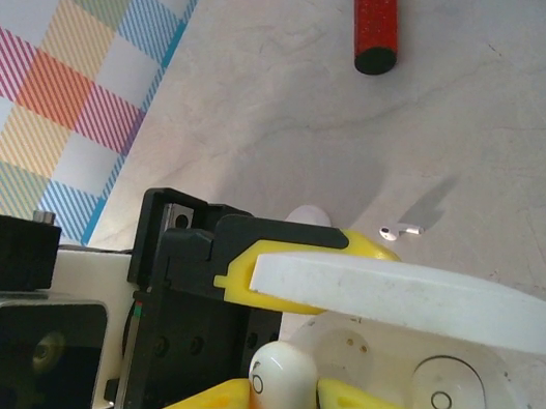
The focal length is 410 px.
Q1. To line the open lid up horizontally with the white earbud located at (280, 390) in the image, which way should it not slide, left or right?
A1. right

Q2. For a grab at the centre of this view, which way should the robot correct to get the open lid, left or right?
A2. right

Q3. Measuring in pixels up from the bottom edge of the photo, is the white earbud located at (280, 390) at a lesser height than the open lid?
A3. yes

